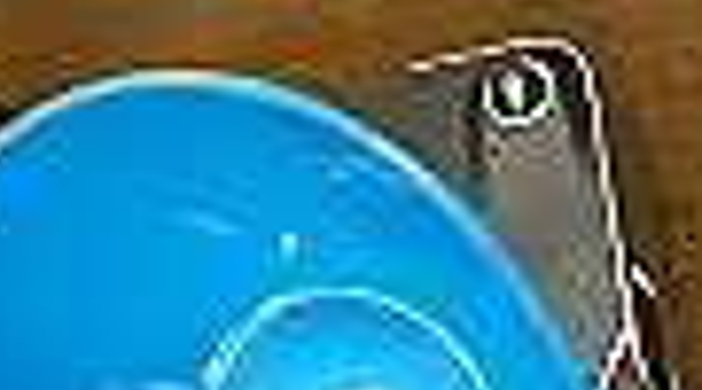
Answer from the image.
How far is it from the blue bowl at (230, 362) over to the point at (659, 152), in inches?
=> about 26.6 inches
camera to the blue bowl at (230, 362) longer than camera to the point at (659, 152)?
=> no
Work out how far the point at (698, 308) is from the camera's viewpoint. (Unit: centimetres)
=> about 69.7 centimetres
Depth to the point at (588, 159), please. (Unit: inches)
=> about 23.4 inches
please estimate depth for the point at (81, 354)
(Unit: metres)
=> about 0.208 metres
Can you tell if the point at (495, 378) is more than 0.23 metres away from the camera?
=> no
